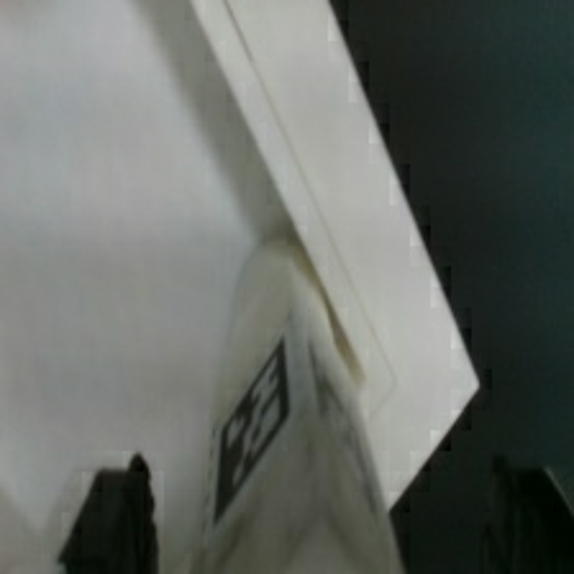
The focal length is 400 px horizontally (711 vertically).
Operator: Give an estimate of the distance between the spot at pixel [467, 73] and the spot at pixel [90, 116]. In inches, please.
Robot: 5.1 inches
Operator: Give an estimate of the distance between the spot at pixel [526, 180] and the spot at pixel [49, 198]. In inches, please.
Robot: 6.7 inches
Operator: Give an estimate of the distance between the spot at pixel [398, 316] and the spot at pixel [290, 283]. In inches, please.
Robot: 1.5 inches
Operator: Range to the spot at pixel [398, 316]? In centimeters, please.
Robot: 12.8 centimeters
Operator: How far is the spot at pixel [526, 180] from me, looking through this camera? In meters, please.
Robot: 0.152 meters
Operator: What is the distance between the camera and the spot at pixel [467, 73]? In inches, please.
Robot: 5.6 inches
